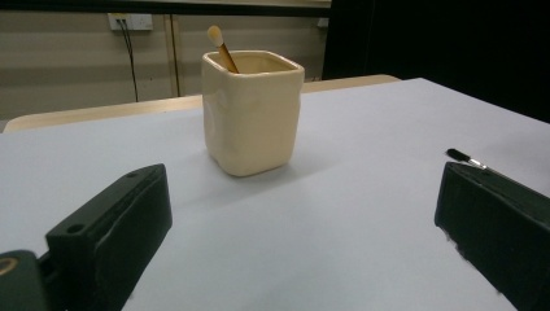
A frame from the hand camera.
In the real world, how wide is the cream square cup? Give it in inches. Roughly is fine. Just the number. 4
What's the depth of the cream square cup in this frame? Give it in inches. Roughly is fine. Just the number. 10
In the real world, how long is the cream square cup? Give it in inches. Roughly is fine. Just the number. 5
